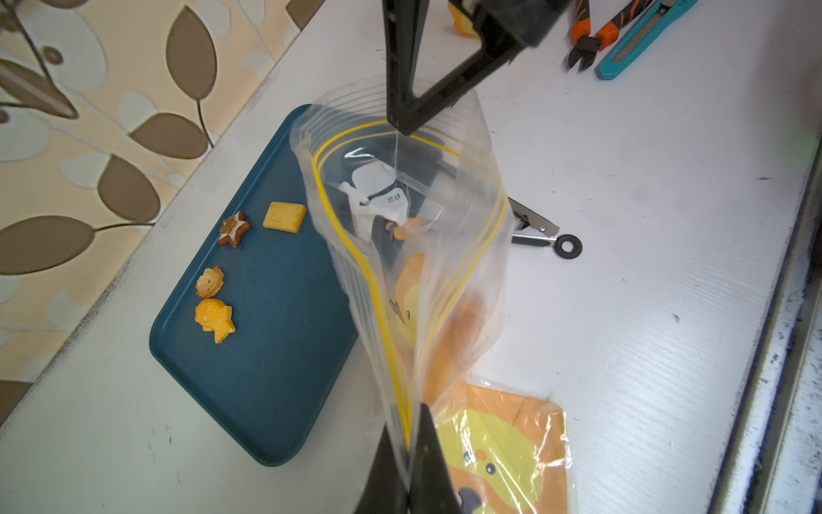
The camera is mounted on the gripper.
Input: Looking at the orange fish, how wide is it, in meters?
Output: 0.041
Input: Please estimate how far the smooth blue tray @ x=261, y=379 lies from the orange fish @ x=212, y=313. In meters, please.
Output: 0.099
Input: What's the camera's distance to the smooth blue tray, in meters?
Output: 0.311
